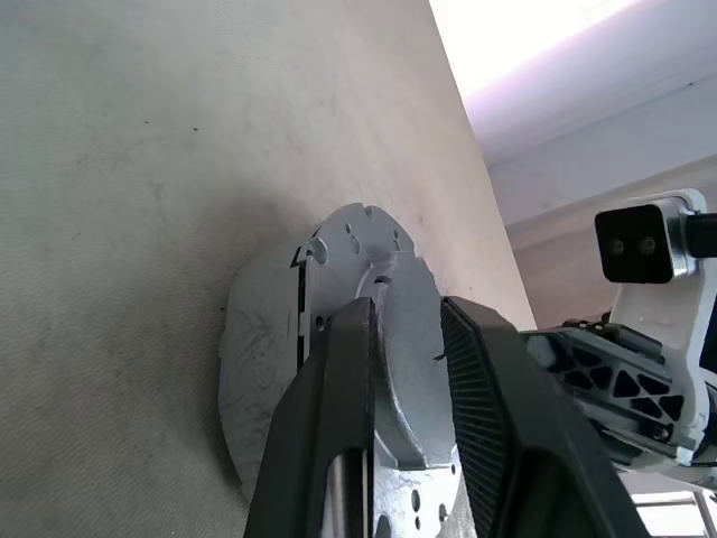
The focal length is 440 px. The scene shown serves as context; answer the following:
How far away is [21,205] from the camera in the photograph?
0.077 m

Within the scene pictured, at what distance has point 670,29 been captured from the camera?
80.2 cm

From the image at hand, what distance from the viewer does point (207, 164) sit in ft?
0.401

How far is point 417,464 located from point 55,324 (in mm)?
86

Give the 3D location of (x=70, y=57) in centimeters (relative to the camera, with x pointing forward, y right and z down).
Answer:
(9.3, -6.1, -4.5)

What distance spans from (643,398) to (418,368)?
8.0 cm

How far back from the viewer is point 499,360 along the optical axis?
70mm

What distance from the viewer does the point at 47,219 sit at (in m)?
0.080

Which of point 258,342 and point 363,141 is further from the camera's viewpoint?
point 363,141

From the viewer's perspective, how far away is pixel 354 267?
0.400 ft

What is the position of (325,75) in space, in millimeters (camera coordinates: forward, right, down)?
(210, -15, -93)

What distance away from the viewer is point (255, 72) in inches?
6.22

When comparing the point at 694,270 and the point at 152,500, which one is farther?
the point at 694,270

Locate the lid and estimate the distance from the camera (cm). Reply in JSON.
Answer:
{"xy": [270, 335], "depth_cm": 9.7}

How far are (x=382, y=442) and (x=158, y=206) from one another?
7.7 centimetres

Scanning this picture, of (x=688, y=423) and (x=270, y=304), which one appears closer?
(x=270, y=304)

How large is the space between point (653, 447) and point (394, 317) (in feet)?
0.308

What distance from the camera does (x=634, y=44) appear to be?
81.9 cm
